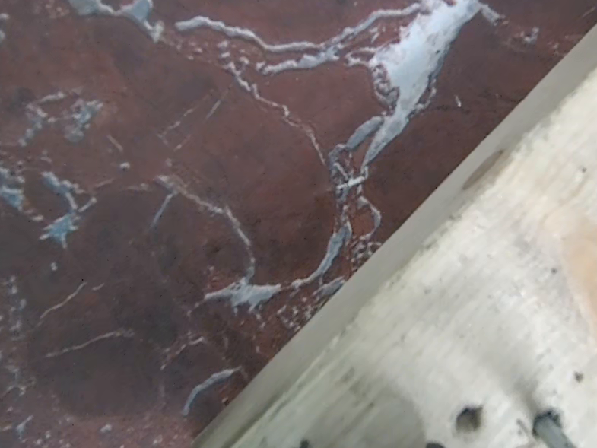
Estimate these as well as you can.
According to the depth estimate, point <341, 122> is 134 mm from the camera.
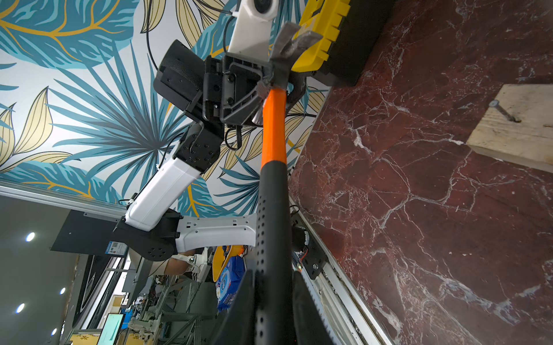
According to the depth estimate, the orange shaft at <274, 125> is 132 mm from the camera.
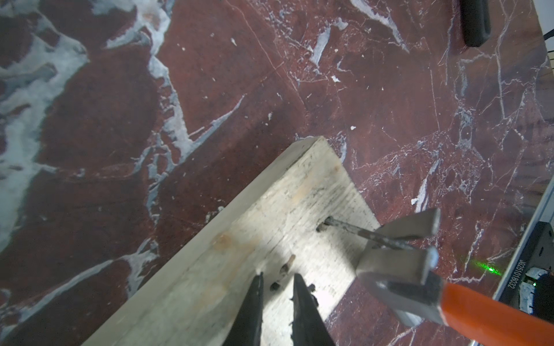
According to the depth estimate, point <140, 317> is 83 mm from the camera.
